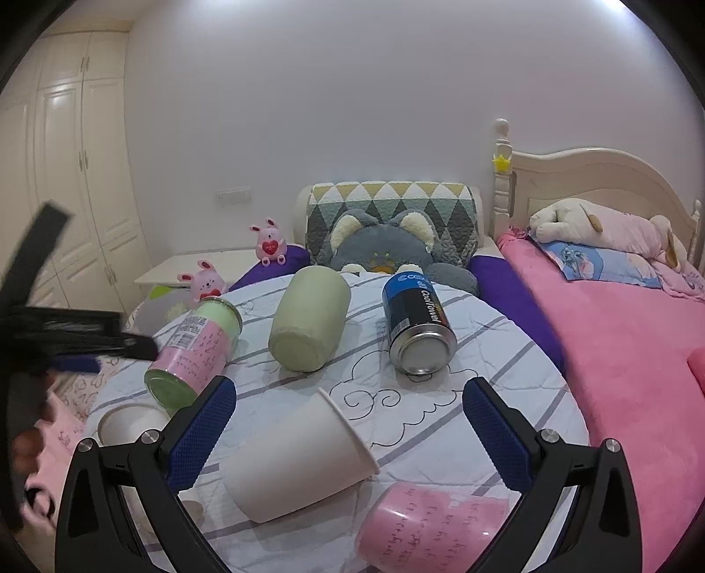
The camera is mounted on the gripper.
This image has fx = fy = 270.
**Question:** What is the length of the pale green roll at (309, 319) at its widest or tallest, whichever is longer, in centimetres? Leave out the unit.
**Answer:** 11.8

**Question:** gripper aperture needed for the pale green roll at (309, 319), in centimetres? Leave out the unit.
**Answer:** 7.1

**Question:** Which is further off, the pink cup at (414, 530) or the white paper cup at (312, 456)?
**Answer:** white paper cup

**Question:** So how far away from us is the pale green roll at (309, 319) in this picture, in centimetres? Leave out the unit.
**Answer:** 25.3

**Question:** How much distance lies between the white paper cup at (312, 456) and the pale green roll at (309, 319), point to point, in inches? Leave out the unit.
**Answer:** 5.5

